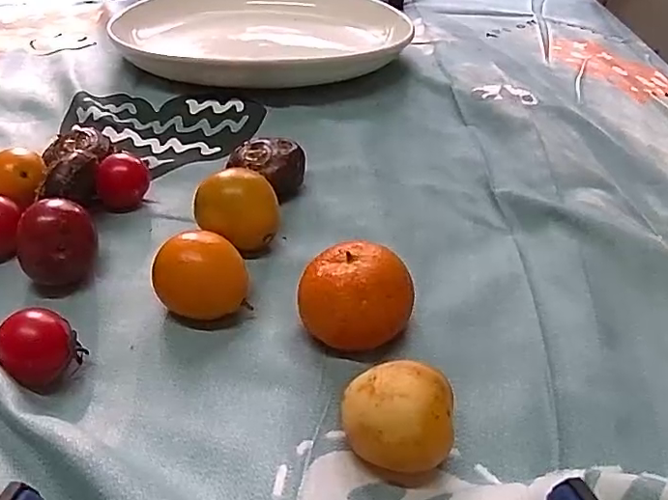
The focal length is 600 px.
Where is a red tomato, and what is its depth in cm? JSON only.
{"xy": [34, 347], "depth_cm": 20.2}
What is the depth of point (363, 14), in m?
0.510
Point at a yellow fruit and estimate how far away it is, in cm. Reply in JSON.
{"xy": [396, 417], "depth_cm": 17.3}
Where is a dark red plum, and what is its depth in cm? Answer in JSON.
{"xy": [56, 240], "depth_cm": 23.8}
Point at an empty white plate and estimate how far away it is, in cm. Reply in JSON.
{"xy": [259, 33], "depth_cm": 50.2}
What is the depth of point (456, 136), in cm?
36.3
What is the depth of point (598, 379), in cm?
21.6
